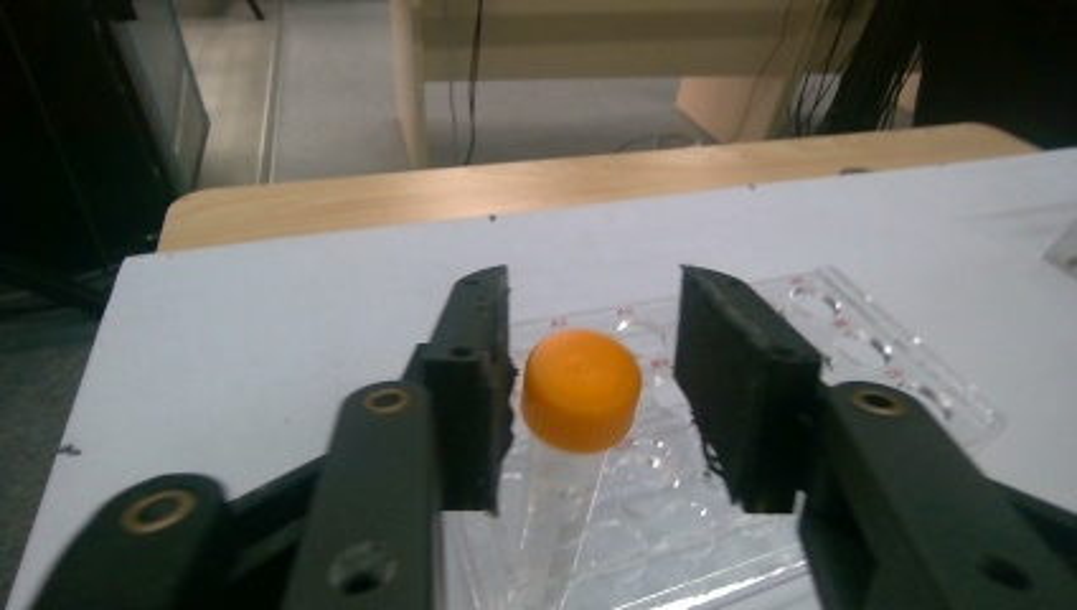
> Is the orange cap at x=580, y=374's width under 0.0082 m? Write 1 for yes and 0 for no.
0
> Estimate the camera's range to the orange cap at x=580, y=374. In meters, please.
Roughly 0.10 m.
